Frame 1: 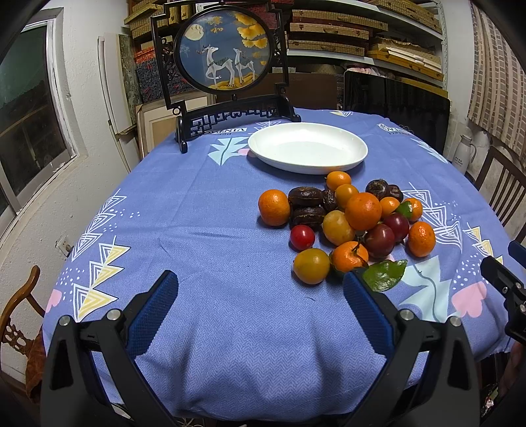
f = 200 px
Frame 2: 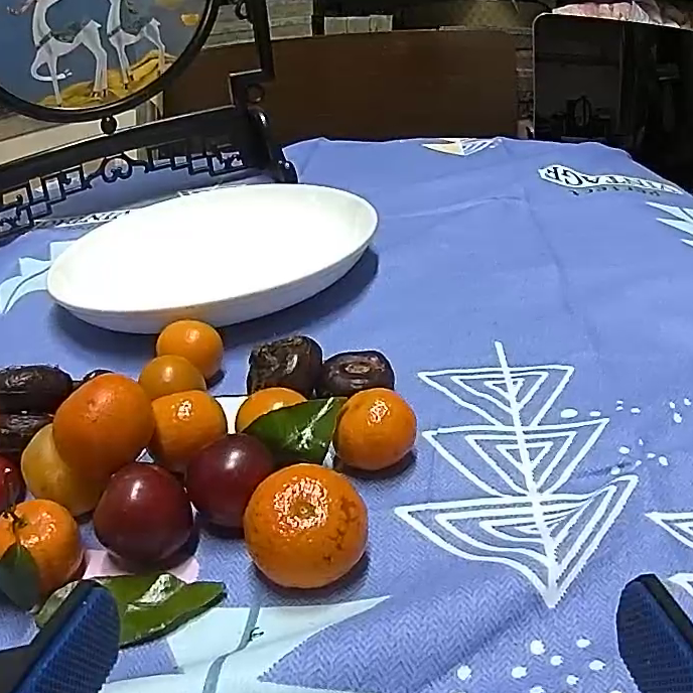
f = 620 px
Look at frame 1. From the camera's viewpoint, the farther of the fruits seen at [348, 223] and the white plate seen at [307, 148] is the white plate.
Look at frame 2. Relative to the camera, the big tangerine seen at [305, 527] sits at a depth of 0.211m.
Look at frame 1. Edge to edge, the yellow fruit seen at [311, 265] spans 0.037m.
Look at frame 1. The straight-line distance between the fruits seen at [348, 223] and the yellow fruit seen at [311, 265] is 0.070m.
